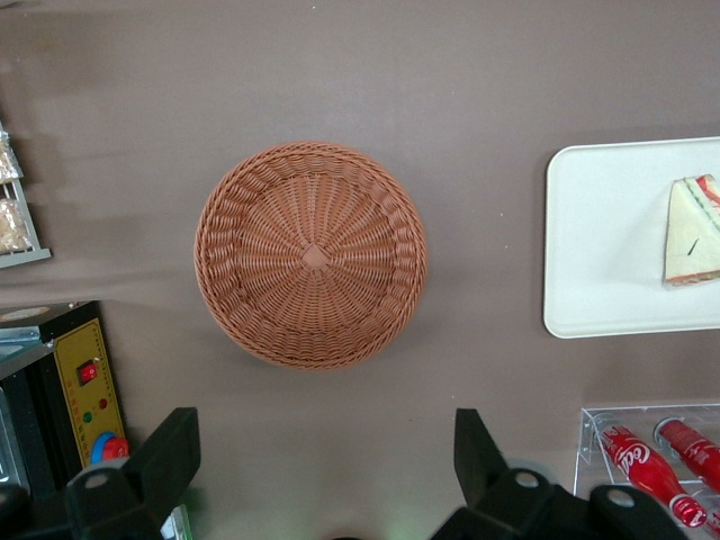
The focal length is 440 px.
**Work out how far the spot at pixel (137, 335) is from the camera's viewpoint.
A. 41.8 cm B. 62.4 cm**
B

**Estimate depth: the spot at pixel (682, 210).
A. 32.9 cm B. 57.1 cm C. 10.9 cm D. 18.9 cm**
B

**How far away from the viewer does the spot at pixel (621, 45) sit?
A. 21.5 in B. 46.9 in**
A

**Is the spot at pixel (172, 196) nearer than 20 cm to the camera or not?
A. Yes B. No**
B

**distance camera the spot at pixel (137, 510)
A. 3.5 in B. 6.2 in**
A

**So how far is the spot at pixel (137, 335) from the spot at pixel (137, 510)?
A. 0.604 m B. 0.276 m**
A

